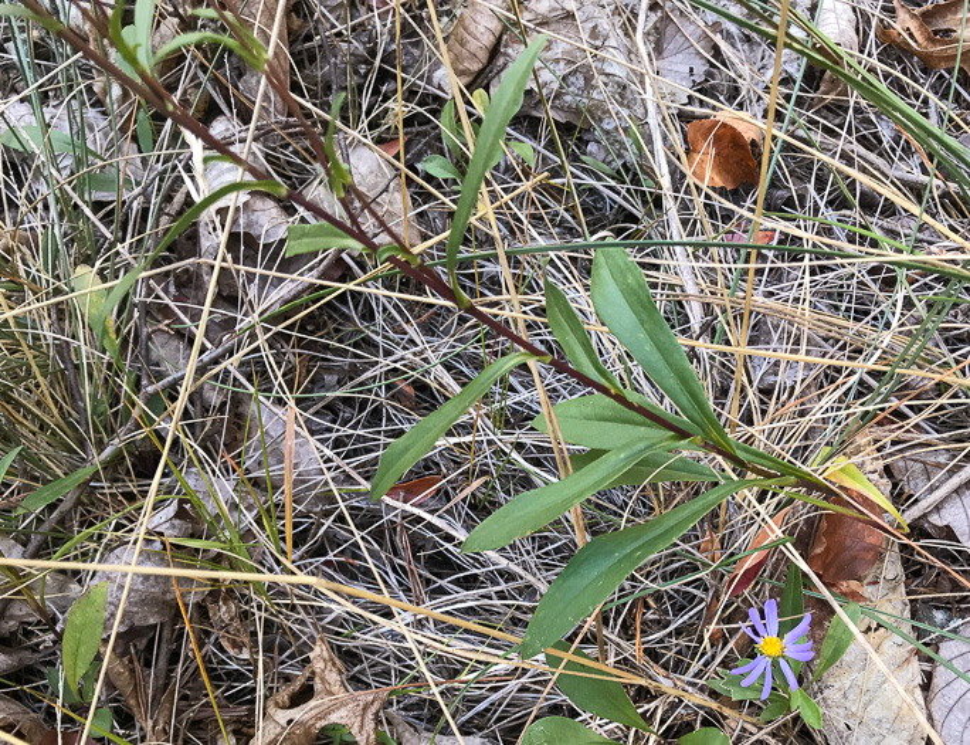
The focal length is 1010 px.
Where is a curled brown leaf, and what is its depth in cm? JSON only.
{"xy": [723, 151], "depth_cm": 38.7}
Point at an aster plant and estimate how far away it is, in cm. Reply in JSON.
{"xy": [775, 649], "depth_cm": 29.4}
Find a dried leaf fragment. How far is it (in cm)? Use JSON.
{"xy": [845, 547], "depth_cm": 32.4}
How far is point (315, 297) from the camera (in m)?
0.374
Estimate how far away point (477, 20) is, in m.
0.407
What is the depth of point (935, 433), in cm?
34.2
